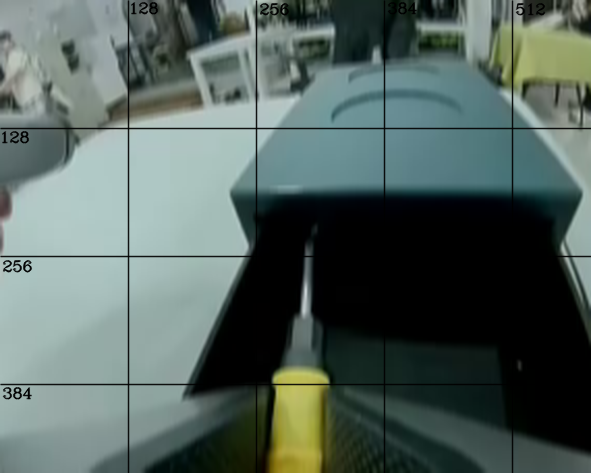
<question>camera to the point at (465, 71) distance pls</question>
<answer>about 23.3 centimeters</answer>
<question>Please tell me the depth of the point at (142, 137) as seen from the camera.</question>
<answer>about 50.5 centimeters</answer>
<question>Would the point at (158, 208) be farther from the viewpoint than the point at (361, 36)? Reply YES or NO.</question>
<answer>NO</answer>
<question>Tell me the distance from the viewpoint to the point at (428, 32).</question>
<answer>about 234.5 centimeters</answer>
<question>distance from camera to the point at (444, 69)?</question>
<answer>about 24.5 centimeters</answer>
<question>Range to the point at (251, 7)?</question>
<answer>about 257.4 centimeters</answer>
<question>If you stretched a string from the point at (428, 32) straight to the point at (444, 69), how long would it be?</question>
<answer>about 285.4 centimeters</answer>
